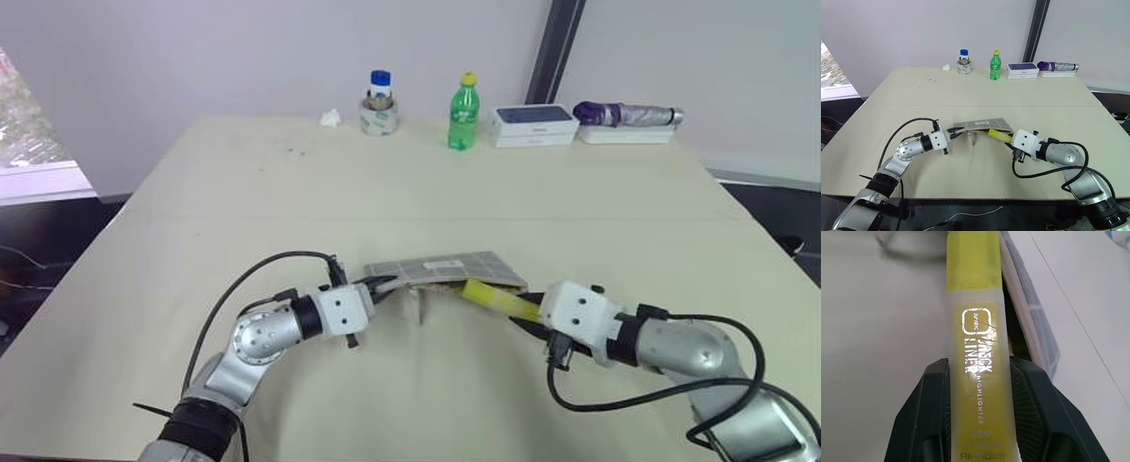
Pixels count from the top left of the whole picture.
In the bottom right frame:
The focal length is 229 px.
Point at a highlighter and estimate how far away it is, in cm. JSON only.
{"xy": [981, 365], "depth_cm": 8.6}
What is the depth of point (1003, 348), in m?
0.087
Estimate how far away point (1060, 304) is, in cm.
29.7
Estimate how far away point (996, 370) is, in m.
0.085
